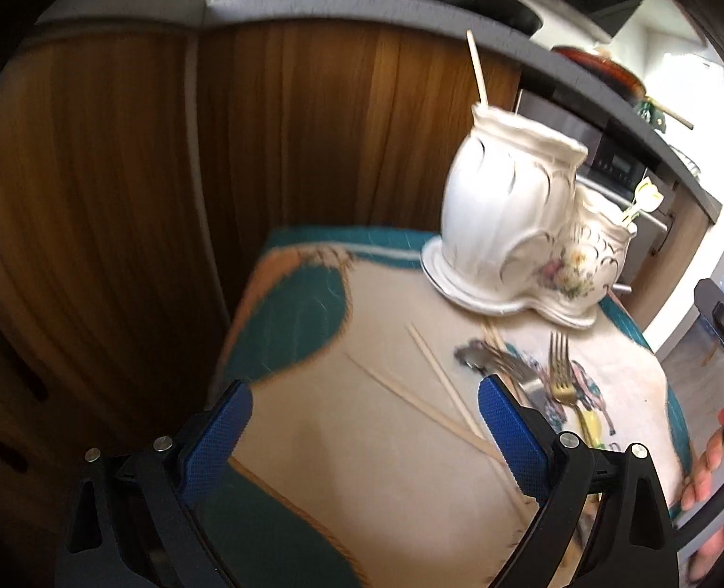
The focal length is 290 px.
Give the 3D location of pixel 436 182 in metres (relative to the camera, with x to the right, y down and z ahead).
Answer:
(0.114, -0.173, 0.414)

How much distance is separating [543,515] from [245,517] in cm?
12.4

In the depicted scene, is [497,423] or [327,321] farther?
[327,321]

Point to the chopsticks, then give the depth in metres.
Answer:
(441, 372), 0.178 metres

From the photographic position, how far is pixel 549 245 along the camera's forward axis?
0.520ft

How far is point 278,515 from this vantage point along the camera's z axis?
10.2 cm

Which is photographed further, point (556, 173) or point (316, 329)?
point (316, 329)

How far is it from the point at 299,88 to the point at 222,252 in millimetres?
306

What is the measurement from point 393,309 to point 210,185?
364 millimetres

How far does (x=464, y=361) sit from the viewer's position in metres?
0.185

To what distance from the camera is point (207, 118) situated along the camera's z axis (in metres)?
0.317

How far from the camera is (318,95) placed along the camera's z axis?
1.043 feet

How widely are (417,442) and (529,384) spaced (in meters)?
0.098

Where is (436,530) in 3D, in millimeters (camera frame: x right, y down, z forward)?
(36, 115, 103)

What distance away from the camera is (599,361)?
0.194m

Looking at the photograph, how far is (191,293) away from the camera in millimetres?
405

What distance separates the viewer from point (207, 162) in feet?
1.192

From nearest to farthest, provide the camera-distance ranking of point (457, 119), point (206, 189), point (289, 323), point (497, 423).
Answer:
point (497, 423) → point (289, 323) → point (457, 119) → point (206, 189)
